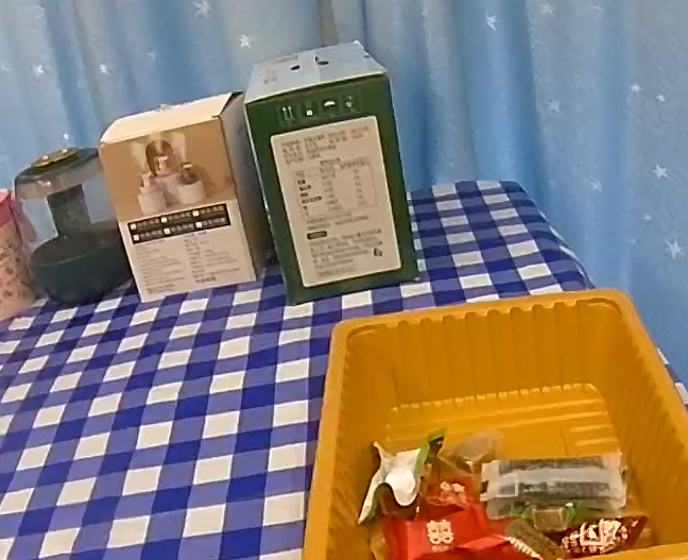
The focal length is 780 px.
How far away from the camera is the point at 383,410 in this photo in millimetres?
572

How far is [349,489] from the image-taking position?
440mm

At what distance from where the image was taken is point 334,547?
38.3 centimetres

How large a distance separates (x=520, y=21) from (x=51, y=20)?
2.095 ft

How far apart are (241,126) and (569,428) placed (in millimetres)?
486

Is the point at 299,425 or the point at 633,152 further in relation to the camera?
the point at 633,152

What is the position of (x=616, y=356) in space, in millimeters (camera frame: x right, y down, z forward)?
(186, 48, 523)

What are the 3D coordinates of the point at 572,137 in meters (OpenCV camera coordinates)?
(0.285, -0.192, 0.986)

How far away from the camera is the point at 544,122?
0.990 metres

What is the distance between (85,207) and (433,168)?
1.409 feet

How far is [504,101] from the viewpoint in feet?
3.276

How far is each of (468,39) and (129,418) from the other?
611 millimetres

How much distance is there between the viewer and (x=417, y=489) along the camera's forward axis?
1.391 ft

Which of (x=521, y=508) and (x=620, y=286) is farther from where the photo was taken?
(x=620, y=286)

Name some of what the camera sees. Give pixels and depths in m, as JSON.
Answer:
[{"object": "glossy orange plastic tray", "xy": [686, 427], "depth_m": 0.401}]

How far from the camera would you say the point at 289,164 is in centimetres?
70.6

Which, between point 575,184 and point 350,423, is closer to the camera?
point 350,423

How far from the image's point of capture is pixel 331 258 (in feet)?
2.447
